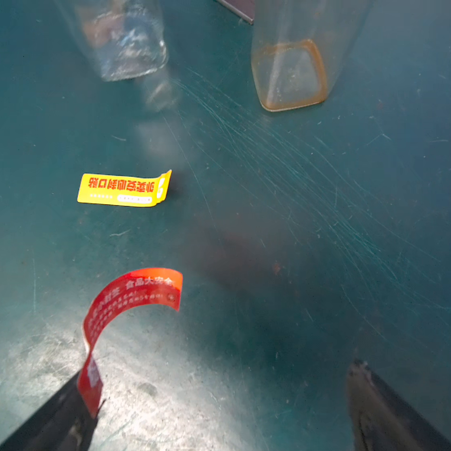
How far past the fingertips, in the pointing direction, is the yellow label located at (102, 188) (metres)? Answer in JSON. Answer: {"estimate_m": 0.132}
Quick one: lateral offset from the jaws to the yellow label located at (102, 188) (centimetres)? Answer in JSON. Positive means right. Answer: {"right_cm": -8.7}
